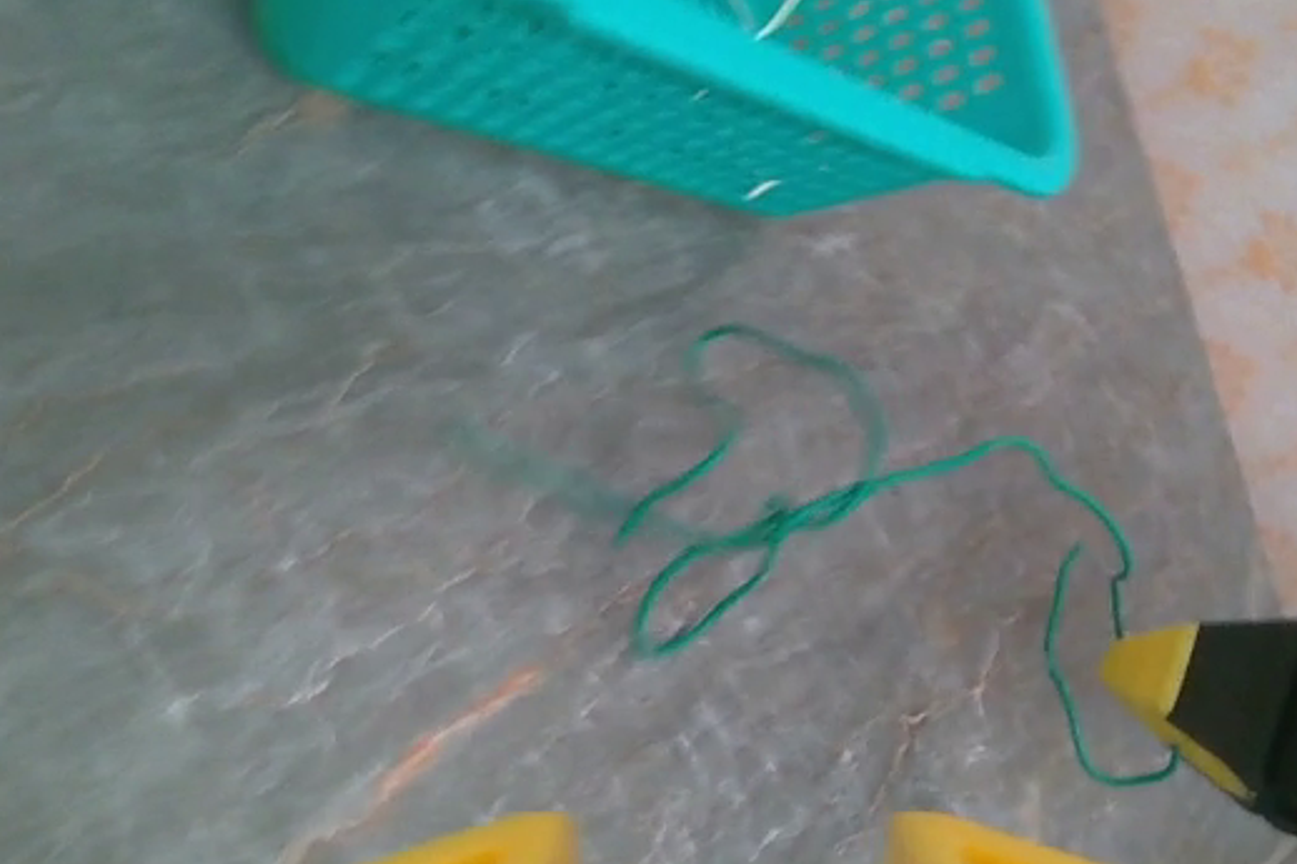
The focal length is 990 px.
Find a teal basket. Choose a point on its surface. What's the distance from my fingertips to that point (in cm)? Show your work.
Where the fingertips would meet: pixel (728, 857), depth ≈ 9.4 cm
Teal basket: pixel (647, 46), depth ≈ 20.4 cm
Forward = object depth - fingertip depth = 20.4 - 9.4 = 11.0 cm
Right of the fingertips ≈ -1.6 cm
Down from the fingertips ≈ -12.8 cm
Distance = √(forward² + right² + down²) = √(11.0² + (-1.6)² + (-12.8)²) = 17.0 cm
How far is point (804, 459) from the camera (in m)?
0.360
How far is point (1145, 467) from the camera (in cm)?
53.7
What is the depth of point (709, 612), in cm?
31.4
